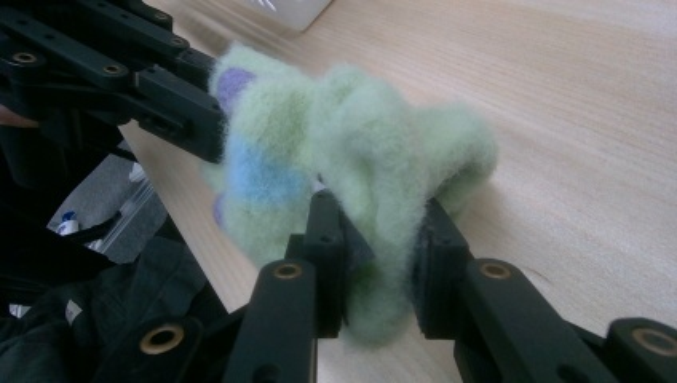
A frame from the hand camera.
Q1. How far away does the spot at pixel [47, 311] sit from the point where this was shot?
A1. Around 0.306 m.

Q2. How far away does the spot at pixel [307, 117] sit from the point where this was shot?
A2. Around 0.096 m.

Q3. How far away does the spot at pixel [625, 267] sit from the point where this was shot?
A3. Around 0.100 m.

Q4. How far away does the spot at pixel [415, 102] sit from the point where this was shot?
A4. Around 0.156 m.

Q5. How far away does the spot at pixel [615, 138] sit from the point where this was shot?
A5. Around 0.115 m.

Q6. How far away does the spot at pixel [513, 171] sit from the point where this was shot?
A6. Around 0.125 m.

